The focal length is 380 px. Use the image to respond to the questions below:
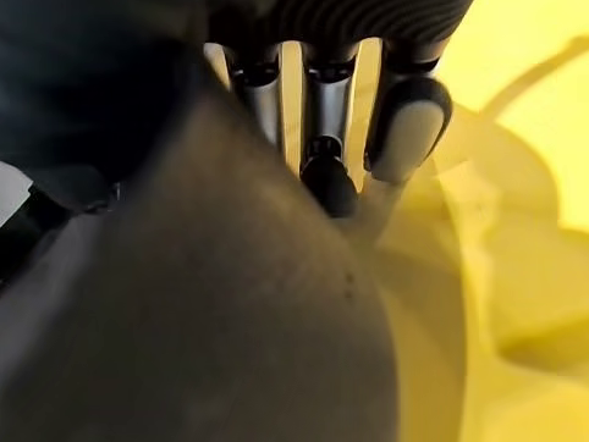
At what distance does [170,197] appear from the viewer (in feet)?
0.209

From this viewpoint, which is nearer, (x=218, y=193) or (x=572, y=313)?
(x=218, y=193)

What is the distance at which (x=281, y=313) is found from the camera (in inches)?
2.65

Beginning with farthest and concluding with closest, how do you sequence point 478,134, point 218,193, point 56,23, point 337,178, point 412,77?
point 478,134
point 337,178
point 412,77
point 218,193
point 56,23

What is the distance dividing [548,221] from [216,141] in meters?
0.127

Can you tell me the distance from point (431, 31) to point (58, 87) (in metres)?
0.071

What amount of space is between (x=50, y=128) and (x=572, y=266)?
0.154 m

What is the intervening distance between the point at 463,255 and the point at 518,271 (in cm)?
1.9

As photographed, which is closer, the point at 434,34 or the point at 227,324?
the point at 227,324

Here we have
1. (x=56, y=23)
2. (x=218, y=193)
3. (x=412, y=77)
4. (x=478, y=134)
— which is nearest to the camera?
(x=56, y=23)

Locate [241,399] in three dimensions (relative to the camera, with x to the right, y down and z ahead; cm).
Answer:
(-0.8, 2.7, 5.9)

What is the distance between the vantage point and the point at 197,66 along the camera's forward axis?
6.6cm

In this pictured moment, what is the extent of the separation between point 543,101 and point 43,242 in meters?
0.173

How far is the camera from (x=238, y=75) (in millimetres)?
100

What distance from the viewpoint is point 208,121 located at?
0.229ft

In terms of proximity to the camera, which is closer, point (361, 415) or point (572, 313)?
point (361, 415)

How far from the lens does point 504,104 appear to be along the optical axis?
0.512 ft

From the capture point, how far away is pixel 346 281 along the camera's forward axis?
83mm

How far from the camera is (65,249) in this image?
6.1 cm

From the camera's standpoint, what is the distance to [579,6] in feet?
0.529

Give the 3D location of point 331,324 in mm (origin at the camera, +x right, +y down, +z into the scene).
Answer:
(7, 20, 75)

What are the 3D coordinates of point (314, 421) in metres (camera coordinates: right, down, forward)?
(0.003, 0.034, 0.066)
